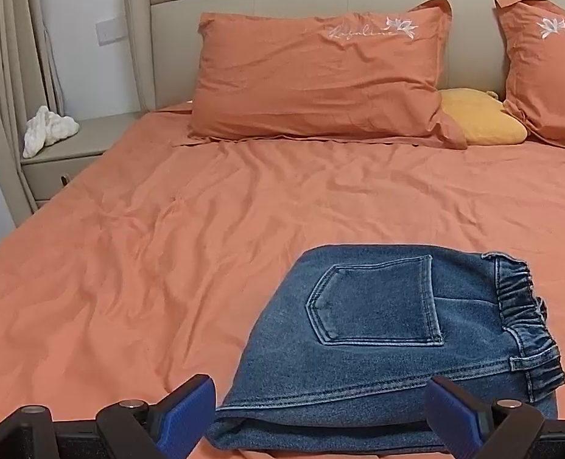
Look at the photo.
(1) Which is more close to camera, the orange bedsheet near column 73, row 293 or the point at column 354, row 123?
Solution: orange bedsheet near column 73, row 293
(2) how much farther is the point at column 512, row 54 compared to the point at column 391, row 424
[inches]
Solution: 26.1
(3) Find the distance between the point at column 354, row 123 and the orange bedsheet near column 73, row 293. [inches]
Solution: 28.6
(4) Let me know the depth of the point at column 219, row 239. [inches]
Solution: 29.0
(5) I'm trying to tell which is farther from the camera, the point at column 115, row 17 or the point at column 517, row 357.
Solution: point at column 115, row 17
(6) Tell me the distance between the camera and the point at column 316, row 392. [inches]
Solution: 15.1
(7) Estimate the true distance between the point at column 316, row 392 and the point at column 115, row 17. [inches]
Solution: 62.1
